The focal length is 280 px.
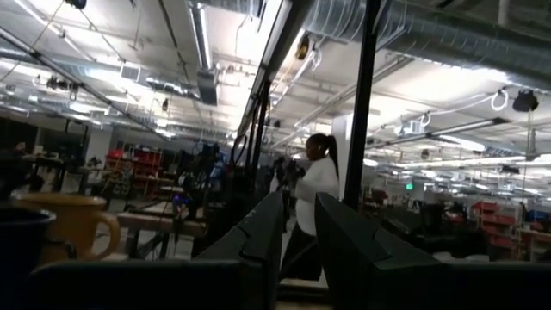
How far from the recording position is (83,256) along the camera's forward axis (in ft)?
1.250

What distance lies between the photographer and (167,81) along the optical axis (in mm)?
5065

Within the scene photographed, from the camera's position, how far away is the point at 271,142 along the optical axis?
5756 mm

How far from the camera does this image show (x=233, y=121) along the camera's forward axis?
581.3 cm

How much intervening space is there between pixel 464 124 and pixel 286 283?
17.164ft

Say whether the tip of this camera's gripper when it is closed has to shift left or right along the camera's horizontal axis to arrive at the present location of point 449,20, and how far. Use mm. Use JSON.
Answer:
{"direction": "right", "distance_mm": 1497}

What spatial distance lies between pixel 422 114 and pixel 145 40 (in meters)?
4.594

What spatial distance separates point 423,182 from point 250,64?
13.465ft

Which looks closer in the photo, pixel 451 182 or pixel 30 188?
pixel 30 188

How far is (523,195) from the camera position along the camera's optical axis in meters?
5.194

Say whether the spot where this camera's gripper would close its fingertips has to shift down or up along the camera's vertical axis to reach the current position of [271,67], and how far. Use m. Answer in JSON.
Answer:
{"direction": "up", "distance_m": 0.848}

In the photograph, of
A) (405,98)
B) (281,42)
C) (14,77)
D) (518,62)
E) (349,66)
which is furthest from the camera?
(14,77)

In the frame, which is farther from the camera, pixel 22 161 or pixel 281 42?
pixel 22 161

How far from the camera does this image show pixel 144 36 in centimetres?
392.8

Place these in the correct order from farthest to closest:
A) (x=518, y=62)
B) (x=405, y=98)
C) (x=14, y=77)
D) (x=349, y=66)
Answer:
1. (x=14, y=77)
2. (x=405, y=98)
3. (x=349, y=66)
4. (x=518, y=62)

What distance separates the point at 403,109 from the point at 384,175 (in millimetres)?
1427

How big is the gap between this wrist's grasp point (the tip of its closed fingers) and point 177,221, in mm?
1730

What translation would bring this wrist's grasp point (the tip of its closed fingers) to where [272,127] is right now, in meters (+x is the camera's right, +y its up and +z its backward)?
(-0.114, 0.649, -5.697)

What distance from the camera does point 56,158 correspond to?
16.283ft

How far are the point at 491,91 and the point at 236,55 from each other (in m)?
3.609

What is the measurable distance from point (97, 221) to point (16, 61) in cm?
569.8

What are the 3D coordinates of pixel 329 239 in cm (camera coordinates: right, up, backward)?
(1.6, -2.5, -8.5)

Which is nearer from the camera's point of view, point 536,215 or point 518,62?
point 518,62

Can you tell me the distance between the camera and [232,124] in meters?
5.803

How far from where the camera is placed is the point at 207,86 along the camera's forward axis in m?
4.804

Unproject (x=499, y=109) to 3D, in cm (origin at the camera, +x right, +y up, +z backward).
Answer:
(327.9, 70.2, -406.8)

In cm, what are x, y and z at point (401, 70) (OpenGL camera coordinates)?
(162.1, 113.9, -362.3)
